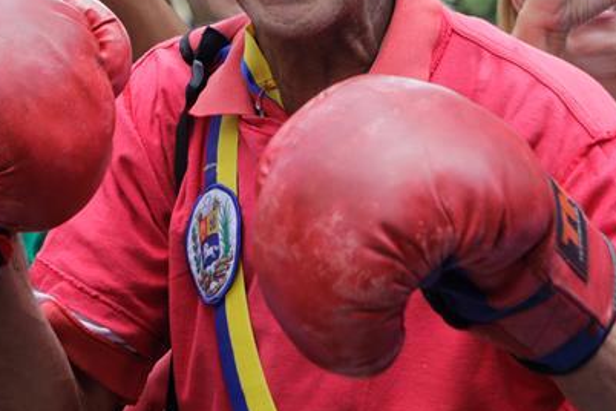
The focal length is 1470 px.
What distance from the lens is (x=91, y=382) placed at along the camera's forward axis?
7.56 ft

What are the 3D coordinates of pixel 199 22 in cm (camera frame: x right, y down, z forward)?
(-31, -53, 424)

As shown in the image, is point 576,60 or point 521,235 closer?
point 521,235

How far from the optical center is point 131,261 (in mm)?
2289

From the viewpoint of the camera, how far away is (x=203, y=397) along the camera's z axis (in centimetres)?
216

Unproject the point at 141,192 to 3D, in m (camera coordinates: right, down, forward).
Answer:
(-0.26, -0.02, 2.32)

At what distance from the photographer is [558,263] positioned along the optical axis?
1.65 m

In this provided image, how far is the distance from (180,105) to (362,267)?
2.87 ft

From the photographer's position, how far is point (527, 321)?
65.4 inches

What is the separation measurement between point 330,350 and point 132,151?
841 mm

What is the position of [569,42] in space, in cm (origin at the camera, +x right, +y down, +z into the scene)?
(60, -37, 335)

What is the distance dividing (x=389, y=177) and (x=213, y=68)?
86cm

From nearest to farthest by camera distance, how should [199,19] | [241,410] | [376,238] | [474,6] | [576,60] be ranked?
[376,238] → [241,410] → [576,60] → [199,19] → [474,6]

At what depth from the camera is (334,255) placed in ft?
5.11

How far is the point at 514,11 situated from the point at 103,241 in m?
1.83

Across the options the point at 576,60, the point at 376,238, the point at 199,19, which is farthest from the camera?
the point at 199,19

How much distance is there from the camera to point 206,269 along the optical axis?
2.12 m

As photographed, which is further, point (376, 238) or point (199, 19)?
point (199, 19)

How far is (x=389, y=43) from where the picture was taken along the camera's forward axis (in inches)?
85.5

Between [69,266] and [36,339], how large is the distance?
0.66 ft

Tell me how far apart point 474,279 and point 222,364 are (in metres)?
0.52

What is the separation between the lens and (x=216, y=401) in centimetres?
213

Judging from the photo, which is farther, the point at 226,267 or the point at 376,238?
the point at 226,267
